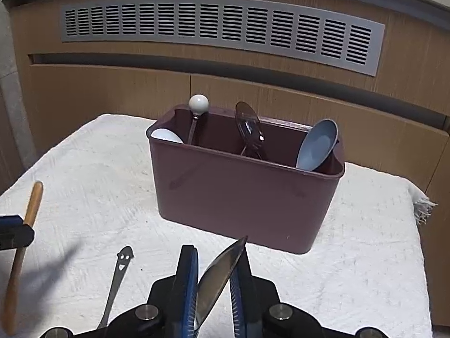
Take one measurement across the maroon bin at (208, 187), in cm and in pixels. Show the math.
Real size: about 17.6 cm
Edges: (150, 151), (330, 201)
Size in the image = sqrt((330 - 150)^2 + (201 - 151)^2) = 187 px
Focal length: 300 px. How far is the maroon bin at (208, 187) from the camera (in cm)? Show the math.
Depth = focal length * real size / size in the image = 300 * 17.6 / 187 = 28.2 cm
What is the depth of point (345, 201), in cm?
37.0
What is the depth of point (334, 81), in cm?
39.5
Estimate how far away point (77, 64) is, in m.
0.553
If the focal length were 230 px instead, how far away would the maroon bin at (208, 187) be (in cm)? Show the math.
Depth = focal length * real size / size in the image = 230 * 17.6 / 187 = 21.6 cm
